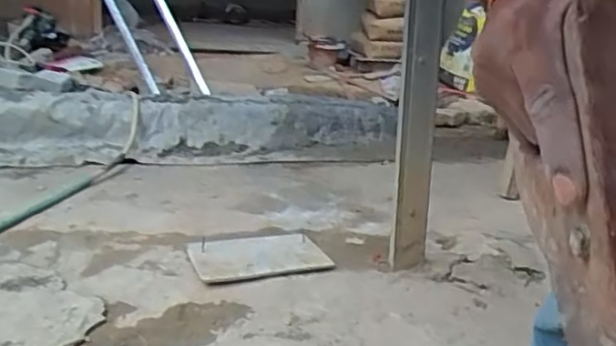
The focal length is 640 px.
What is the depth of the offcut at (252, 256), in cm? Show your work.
Endpoints: (191, 264), (324, 252)
True size ~ 31.9 cm
Size in pixels = sqrt((324 - 191)**2 + (264 - 252)**2) = 134 px
Depth = focal length * true size / size in pixels = 640 * 31.9 / 134 = 152.4 cm
